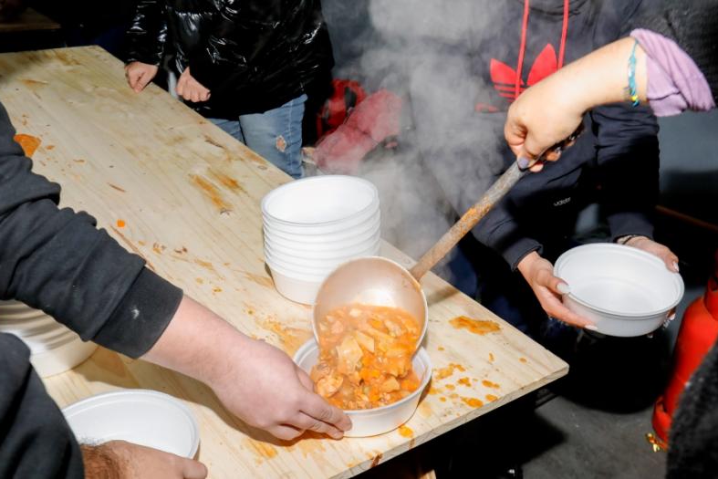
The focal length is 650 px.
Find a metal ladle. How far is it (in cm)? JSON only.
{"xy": [398, 277], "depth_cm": 92.6}
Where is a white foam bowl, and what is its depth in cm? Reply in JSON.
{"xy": [135, 421], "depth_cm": 76.3}
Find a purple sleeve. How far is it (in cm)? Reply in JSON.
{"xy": [672, 77], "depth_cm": 69.2}
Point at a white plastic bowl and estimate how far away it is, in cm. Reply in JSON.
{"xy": [382, 413], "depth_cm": 74.6}
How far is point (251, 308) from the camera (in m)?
0.96
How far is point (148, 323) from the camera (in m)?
0.72
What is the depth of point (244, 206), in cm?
119.5
